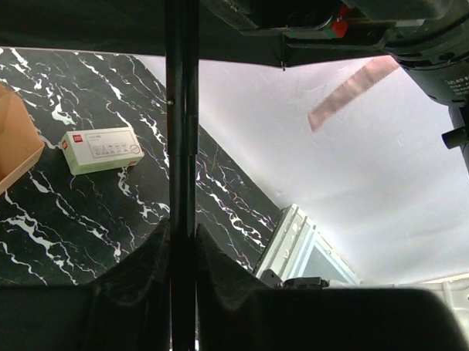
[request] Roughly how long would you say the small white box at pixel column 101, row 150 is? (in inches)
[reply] approximately 4.5 in
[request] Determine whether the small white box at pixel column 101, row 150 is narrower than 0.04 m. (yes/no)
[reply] no
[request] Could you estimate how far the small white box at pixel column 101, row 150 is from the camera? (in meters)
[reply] approximately 0.498 m
